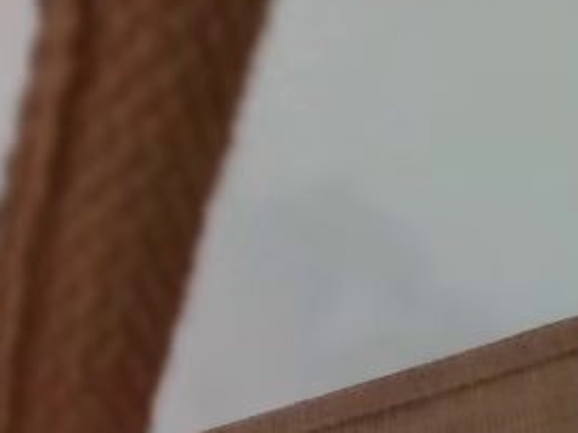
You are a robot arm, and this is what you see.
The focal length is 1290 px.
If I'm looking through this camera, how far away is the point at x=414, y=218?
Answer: Approximately 446 mm.
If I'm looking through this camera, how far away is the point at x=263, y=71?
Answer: Approximately 544 mm.
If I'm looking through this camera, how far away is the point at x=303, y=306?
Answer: Approximately 436 mm.
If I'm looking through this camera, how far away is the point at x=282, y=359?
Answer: Approximately 421 mm.
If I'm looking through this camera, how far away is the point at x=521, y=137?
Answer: Approximately 456 mm.
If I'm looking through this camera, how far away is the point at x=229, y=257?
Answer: Approximately 467 mm.
